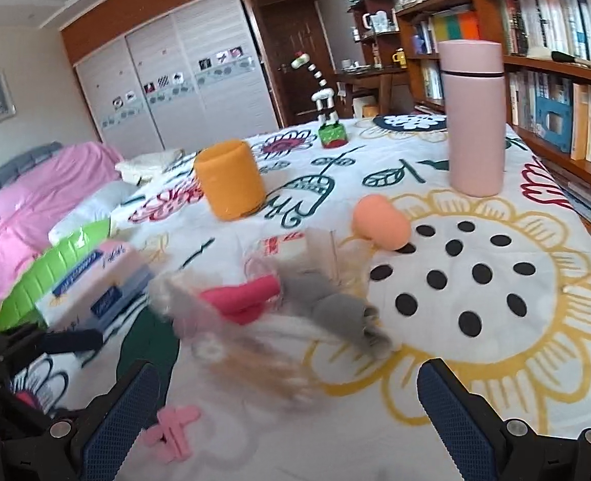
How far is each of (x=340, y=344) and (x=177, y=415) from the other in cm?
11.6

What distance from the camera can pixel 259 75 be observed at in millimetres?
3254

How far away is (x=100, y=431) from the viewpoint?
0.194ft

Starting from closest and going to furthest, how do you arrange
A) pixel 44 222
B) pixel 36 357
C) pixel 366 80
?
1. pixel 36 357
2. pixel 44 222
3. pixel 366 80

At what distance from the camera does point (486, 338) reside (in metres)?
0.16

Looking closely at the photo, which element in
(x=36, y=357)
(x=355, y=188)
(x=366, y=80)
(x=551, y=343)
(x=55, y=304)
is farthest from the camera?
(x=366, y=80)

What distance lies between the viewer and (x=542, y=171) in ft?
0.98

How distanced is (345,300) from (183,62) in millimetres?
3846

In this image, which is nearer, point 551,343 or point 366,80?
point 551,343

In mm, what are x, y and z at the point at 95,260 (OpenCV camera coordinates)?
(-207, 17, 280)

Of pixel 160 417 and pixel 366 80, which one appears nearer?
pixel 160 417

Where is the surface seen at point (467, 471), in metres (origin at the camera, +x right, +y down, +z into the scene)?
(0.049, 0.062, 0.061)

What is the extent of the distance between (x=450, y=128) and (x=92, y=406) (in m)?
0.34

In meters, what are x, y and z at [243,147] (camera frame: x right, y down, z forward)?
(-0.058, -0.104, 0.337)

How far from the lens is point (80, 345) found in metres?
0.21

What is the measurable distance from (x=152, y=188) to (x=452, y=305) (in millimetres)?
591

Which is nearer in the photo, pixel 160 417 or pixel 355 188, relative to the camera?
pixel 160 417

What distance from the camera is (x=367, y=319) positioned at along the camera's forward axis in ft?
0.53

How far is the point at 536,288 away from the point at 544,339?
1.76 inches

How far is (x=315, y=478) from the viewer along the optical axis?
0.406 feet

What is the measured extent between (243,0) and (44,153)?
2.66 metres

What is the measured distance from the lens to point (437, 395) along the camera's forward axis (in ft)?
0.29

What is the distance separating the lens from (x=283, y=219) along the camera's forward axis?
33.9 cm
